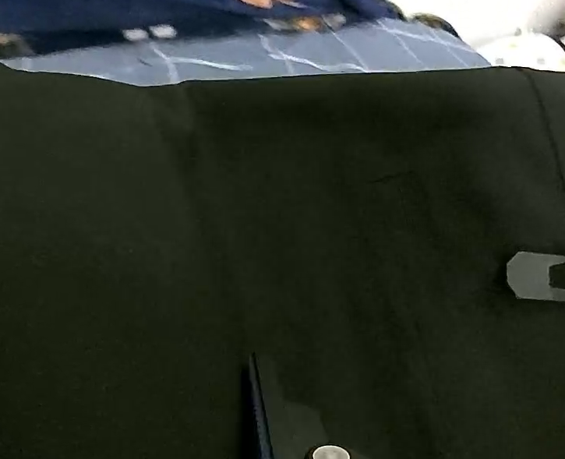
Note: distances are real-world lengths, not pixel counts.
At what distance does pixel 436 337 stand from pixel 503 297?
0.118ft

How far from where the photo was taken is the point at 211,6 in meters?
0.403

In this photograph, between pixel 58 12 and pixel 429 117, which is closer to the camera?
pixel 429 117

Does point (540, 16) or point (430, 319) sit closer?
point (430, 319)

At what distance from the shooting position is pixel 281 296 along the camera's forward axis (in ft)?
0.464

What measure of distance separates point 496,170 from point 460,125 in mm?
24

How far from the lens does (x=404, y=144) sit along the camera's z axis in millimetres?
185

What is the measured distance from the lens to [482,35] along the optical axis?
0.936 m

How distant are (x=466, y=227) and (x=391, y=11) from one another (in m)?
0.639

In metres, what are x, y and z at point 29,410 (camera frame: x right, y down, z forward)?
(-0.054, 0.040, 0.089)

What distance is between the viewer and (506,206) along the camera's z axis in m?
0.180

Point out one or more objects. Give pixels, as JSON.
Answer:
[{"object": "black pants", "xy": [248, 242]}]

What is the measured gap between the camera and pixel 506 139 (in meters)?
0.194

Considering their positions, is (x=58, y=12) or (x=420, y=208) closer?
(x=420, y=208)

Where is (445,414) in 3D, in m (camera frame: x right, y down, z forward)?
(0.052, 0.057, 0.135)

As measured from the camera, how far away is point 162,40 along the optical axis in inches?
15.65

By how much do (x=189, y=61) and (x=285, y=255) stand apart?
29.5cm

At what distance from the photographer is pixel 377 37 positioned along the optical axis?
0.589 m
